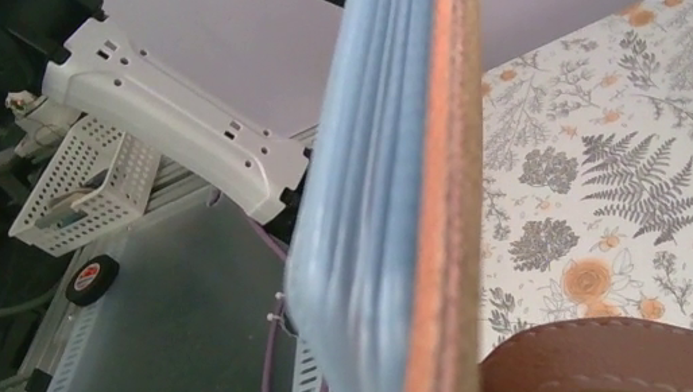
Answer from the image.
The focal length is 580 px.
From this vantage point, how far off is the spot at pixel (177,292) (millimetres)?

759 millimetres

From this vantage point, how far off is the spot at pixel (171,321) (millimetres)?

725 millimetres

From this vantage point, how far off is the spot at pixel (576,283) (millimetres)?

460 millimetres

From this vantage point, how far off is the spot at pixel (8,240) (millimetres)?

2176 millimetres

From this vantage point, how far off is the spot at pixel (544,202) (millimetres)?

534 millimetres

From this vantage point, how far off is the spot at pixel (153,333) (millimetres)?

729 millimetres

